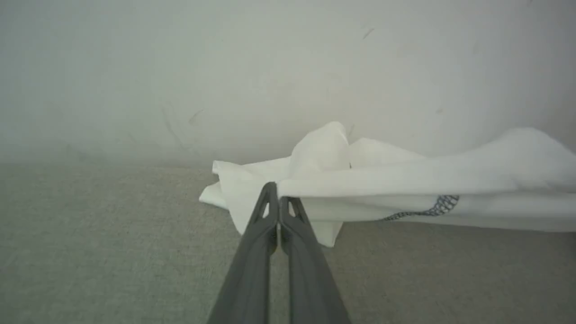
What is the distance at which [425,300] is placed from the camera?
0.529 feet

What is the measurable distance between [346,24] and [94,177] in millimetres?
308

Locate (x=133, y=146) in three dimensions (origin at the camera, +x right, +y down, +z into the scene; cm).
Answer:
(-23.9, -1.5, 34.4)

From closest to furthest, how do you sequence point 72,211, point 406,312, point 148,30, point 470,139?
1. point 406,312
2. point 72,211
3. point 148,30
4. point 470,139

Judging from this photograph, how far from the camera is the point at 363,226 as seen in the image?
0.217 m

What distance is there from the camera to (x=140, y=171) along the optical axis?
243 mm

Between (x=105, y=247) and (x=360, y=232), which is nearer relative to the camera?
(x=105, y=247)

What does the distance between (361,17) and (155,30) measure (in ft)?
0.715

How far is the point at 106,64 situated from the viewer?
258 mm

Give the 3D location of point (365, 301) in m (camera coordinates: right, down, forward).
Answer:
(0.057, 0.104, 0.156)

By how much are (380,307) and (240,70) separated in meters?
0.266

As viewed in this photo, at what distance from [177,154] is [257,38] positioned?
0.731 feet

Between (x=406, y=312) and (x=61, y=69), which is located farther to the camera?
(x=61, y=69)

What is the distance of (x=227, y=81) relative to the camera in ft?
0.895

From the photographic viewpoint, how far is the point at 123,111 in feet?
0.991

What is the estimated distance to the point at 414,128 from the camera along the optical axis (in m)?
0.316

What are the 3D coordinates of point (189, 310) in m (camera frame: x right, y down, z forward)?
(-0.061, 0.098, 0.139)

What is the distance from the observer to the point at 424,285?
0.559 feet

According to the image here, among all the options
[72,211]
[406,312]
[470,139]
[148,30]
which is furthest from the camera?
[470,139]

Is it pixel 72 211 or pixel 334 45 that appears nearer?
pixel 72 211

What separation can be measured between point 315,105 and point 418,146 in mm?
180

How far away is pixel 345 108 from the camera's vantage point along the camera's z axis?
0.295 m

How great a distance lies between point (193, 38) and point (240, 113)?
4.04 inches
